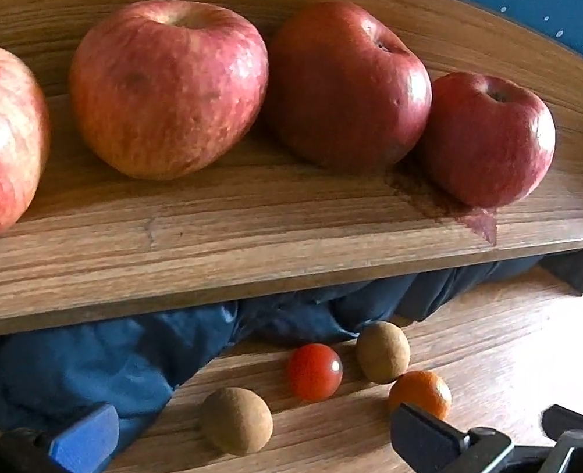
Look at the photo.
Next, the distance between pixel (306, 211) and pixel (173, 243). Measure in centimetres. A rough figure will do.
5 centimetres

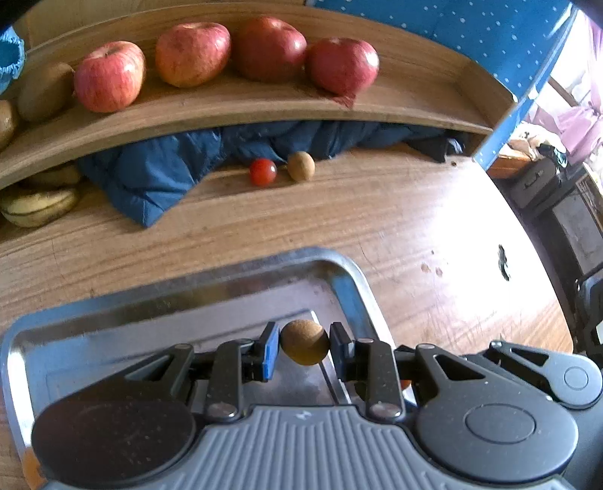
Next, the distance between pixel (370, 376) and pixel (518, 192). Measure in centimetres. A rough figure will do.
227 centimetres

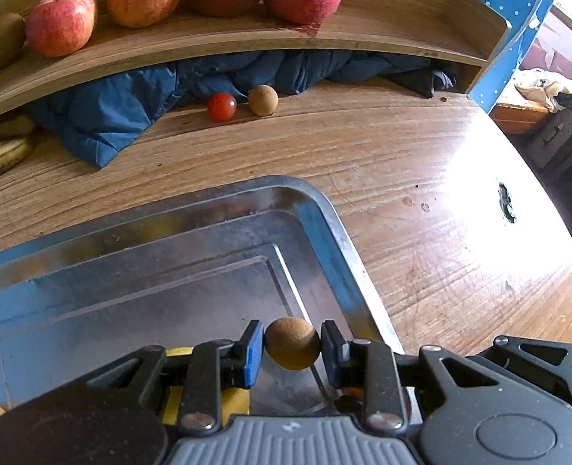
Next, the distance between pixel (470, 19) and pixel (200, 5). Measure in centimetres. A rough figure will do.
36 centimetres

